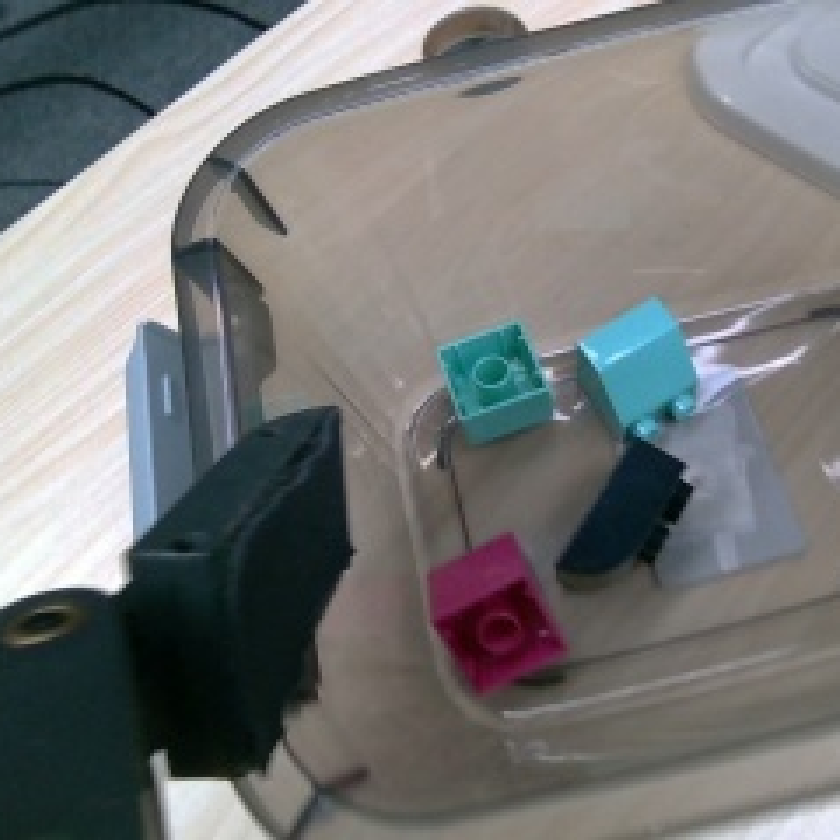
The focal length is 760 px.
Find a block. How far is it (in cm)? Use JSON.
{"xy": [635, 369], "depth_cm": 25.1}
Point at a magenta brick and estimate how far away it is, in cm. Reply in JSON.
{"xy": [491, 614], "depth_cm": 22.8}
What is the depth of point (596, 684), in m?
0.25
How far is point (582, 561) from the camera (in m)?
0.24
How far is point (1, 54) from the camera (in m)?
1.22
